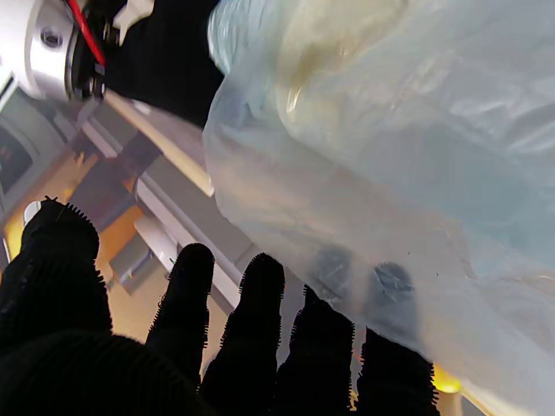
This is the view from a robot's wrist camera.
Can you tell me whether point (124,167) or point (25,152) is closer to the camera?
point (124,167)
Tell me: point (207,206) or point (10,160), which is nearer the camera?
point (207,206)
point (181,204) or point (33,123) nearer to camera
point (181,204)
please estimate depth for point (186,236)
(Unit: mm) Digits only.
562
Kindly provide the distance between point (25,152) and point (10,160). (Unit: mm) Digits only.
76
